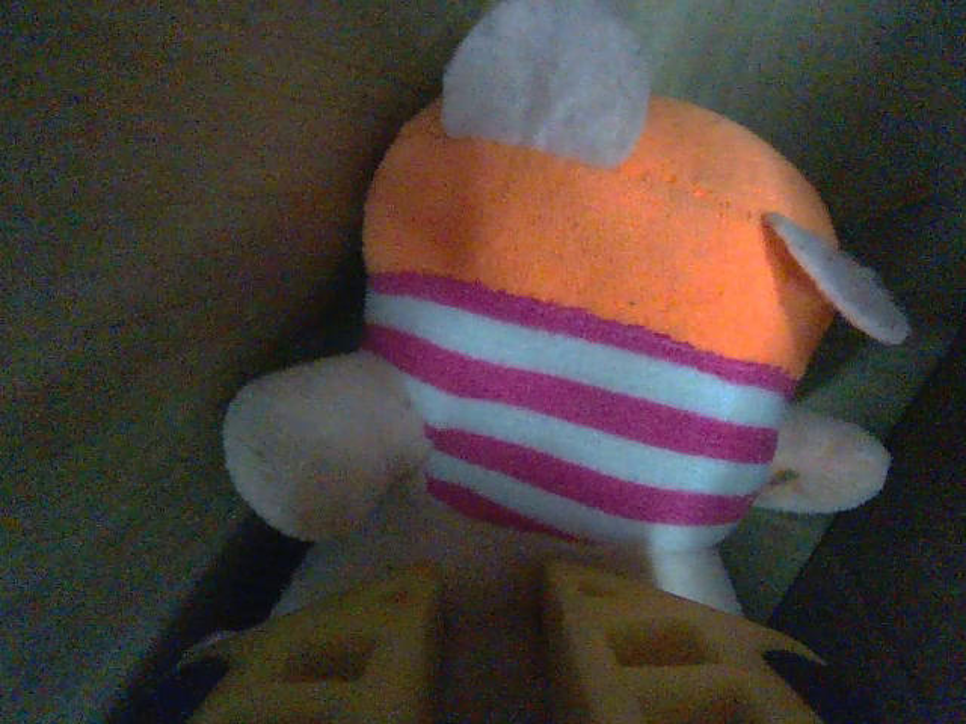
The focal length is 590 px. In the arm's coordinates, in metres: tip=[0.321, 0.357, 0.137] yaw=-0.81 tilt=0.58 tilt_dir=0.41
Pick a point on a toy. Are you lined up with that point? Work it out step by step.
Toy: pixel (581, 300)
Spot straight below the gripper: (494, 586)
Gap right in the picture ≈ 0.007 m
Gap up in the picture ≈ 0.041 m
Picture right, in the arm's axes = (cos(yaw), sin(yaw)) = (cos(-0.81), sin(-0.81)) = (0.689, -0.724)
Picture up, in the arm's axes = (-sin(yaw), cos(yaw)) = (0.724, 0.689)
Move = gap right × picture right + gap up × picture up = 0.007 × (0.689, -0.724) + 0.041 × (0.724, 0.689) = (0.035, 0.023) m
Goal = tip + move = (0.321, 0.357) + (0.035, 0.023) = (0.356, 0.380) m
Distance to move = √(0.035² + 0.023²) = 0.042 m
Lined up (within 0.02 m)? 0.042 ≥ 0.02, so no
